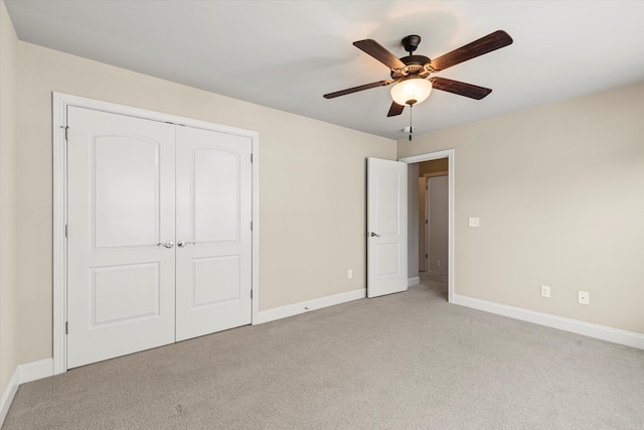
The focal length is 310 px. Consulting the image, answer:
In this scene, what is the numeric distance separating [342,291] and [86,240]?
9.77 feet

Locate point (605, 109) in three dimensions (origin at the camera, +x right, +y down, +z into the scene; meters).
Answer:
(2.81, -1.05, 3.04)

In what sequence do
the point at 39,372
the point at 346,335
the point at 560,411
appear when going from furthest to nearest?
the point at 346,335 → the point at 39,372 → the point at 560,411

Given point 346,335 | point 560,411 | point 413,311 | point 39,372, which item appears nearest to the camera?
point 560,411

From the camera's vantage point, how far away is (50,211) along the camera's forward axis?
7.64ft

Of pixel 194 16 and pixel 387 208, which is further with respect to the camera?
pixel 387 208

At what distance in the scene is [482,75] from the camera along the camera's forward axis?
267 centimetres

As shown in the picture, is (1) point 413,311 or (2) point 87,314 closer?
(2) point 87,314

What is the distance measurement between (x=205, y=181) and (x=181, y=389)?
72.1 inches

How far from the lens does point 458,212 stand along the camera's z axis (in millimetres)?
4238

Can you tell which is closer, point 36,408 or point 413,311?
point 36,408

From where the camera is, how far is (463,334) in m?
3.13

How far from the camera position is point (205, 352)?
2729 millimetres

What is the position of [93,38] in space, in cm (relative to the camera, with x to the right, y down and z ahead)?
(-163, -125, 218)

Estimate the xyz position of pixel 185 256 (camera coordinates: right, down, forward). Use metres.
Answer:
(-1.33, 0.40, 2.99)

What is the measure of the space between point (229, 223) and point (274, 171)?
796mm

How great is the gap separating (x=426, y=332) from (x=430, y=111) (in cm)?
249

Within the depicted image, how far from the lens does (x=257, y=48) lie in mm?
2305

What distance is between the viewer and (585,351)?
2750 millimetres

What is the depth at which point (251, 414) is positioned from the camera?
189cm

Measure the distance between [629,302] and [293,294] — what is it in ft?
11.1

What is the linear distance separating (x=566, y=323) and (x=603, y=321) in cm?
31

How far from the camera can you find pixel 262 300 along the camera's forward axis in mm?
3490
